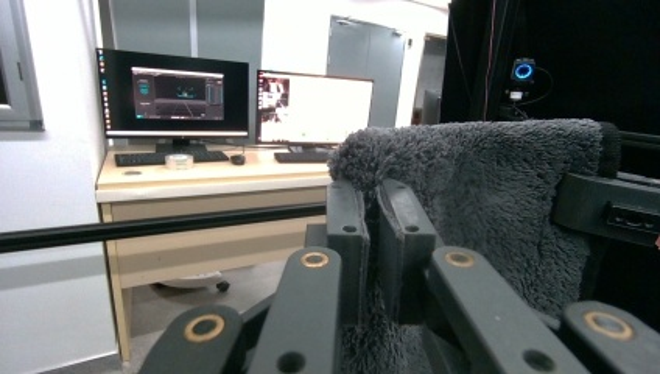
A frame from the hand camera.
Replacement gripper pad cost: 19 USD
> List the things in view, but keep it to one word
Towel
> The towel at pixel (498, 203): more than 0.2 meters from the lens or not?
No
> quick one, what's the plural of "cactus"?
The plural of "cactus" is "cacti", though "cactuses" is also accepted.
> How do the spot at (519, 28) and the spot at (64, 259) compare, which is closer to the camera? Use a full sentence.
Comparing the spot at (519, 28) with the spot at (64, 259), the nearer to the camera is the spot at (64, 259).
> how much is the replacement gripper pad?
The replacement gripper pad costs 19 USD.
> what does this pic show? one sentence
A robot gripper is up against a hanging grey fluffy towel in a room with a two-monitor desk behind it.
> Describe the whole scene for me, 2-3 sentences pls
A dark two-jaw gripper reaches in from the bottom of the view, right at a fluffy grey towel draped over a dark support. Behind it, a light wood desk holds two lit monitors with keyboards and a mouse. There's a grey door in the back wall and a small device with a glowing blue ring against black at the upper right.
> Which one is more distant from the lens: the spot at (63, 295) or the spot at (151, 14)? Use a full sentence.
When the spot at (63, 295) and the spot at (151, 14) are compared by camera distance, the farther is the spot at (151, 14).
